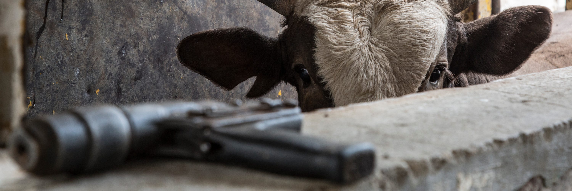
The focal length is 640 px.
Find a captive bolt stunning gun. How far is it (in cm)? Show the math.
Location: (186, 139)
Endpoints: (14, 133), (372, 148)
Span in the image = sqrt((372 - 14)**2 + (148 - 133)**2) = 358 px
True span ~ 23.9 cm
Distance from the camera = focal length * true span / span in the image = 640 * 23.9 / 358 = 42.7 cm
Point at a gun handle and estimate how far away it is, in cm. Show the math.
Location: (289, 154)
Endpoints: (183, 136), (373, 166)
Span in the image = sqrt((373 - 183)**2 + (166 - 136)**2) = 192 px
True span ~ 12.6 cm
Distance from the camera = focal length * true span / span in the image = 640 * 12.6 / 192 = 42.0 cm
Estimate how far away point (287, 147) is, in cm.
41.7
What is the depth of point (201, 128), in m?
0.435
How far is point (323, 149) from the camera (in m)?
0.404
